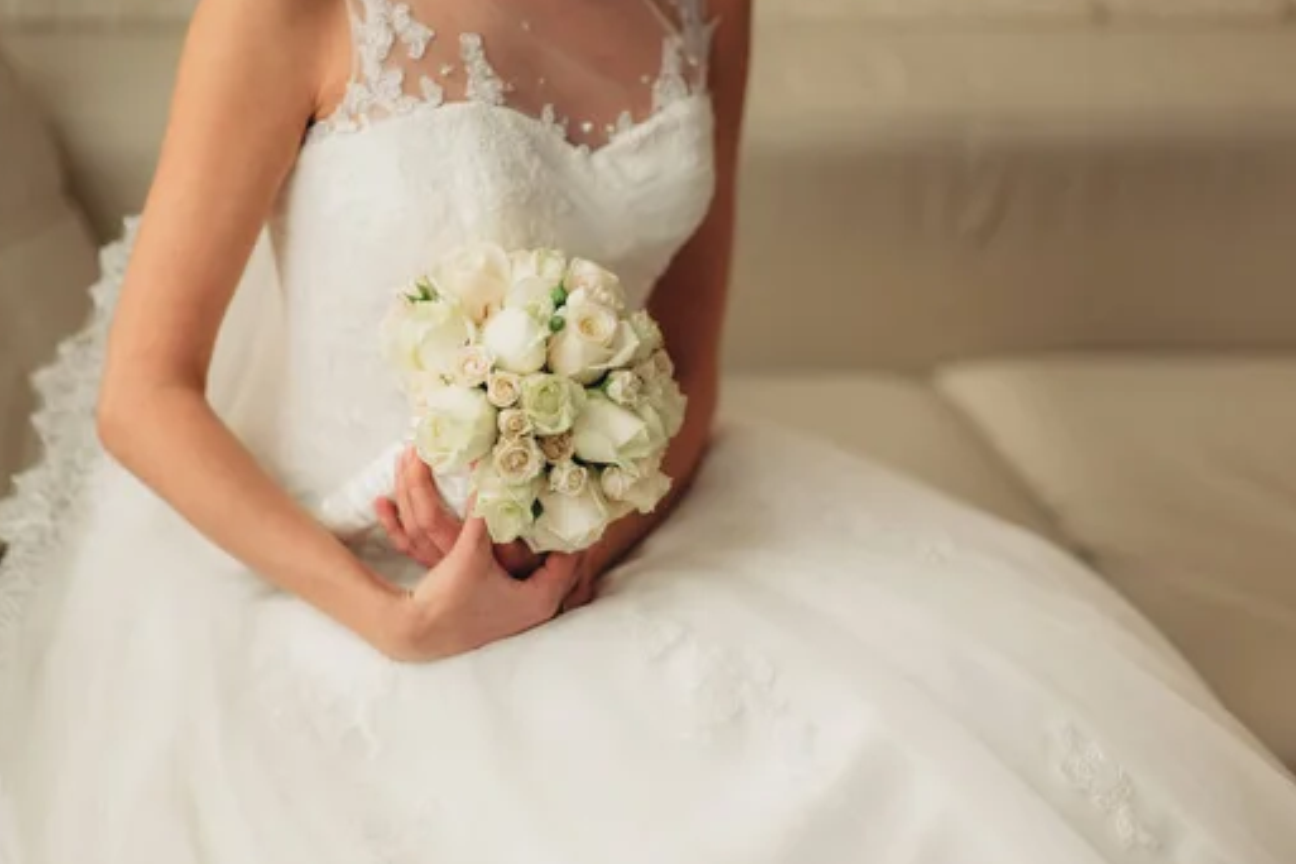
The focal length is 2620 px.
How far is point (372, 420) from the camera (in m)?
1.923
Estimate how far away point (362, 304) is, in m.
1.881
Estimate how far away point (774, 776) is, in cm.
166.9
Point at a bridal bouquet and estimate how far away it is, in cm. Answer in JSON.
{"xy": [529, 397], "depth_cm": 161.7}
